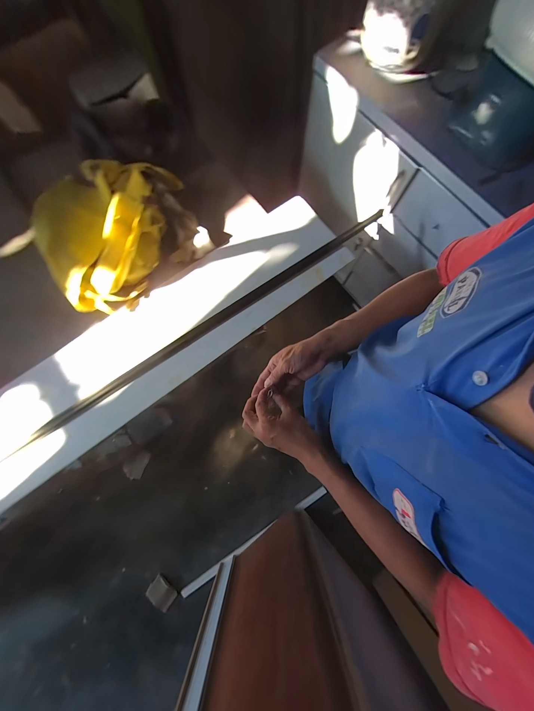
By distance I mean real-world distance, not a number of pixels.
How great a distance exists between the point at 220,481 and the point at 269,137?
61.28 inches

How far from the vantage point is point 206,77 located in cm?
80.2

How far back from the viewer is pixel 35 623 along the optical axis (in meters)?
1.164

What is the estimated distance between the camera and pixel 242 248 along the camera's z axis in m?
0.667

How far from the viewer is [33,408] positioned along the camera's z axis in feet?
1.928

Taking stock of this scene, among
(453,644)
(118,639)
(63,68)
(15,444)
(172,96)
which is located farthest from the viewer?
(118,639)

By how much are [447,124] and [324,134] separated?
14.92 inches

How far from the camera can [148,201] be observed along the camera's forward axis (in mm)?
629

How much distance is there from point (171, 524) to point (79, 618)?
0.572 meters

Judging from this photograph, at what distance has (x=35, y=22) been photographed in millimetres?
560

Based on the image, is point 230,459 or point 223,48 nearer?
point 223,48

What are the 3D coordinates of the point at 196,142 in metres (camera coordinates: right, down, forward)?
(-0.193, -0.586, 0.664)

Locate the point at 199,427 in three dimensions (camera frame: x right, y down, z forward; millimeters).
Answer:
(-350, 373, 1260)

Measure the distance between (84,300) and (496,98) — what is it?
1150 millimetres

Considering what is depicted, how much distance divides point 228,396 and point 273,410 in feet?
2.722

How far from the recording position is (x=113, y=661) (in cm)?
118.3

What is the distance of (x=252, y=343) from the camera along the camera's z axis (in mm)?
1106

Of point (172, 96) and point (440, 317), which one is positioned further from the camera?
point (172, 96)

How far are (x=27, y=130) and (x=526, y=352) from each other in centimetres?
112.2

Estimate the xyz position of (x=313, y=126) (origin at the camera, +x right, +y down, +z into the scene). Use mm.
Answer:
(162, -790, 833)

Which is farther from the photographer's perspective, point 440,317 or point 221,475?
point 221,475

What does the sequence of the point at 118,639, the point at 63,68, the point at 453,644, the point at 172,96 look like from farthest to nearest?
the point at 118,639 > the point at 172,96 > the point at 63,68 > the point at 453,644

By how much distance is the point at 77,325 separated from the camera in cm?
68.3
